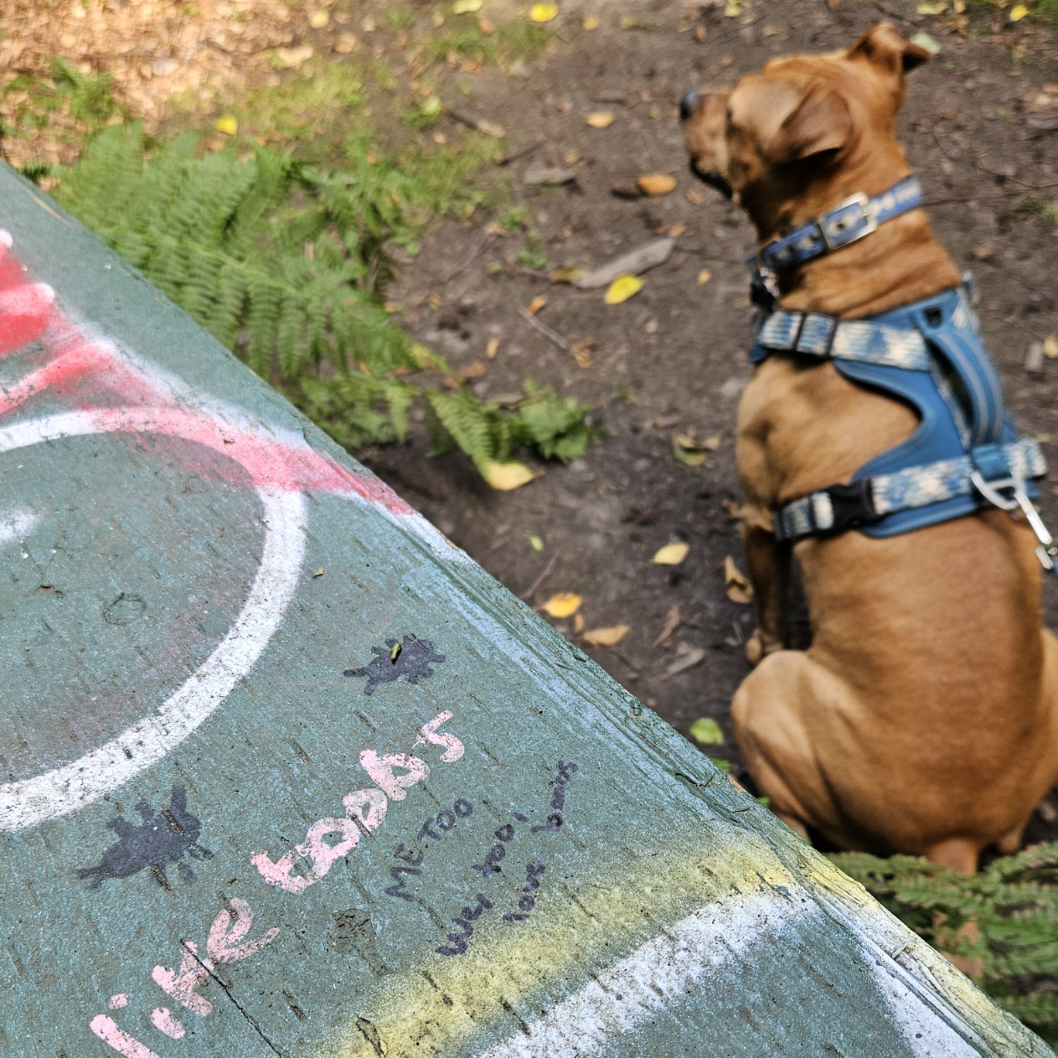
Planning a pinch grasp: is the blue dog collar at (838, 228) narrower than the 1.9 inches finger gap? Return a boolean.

true

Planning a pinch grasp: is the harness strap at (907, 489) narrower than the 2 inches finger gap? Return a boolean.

true

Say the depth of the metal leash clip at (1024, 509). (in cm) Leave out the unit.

73.9

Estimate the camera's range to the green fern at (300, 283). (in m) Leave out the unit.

0.876

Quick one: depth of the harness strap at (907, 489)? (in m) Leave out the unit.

0.757

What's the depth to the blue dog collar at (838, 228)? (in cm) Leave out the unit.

84.8

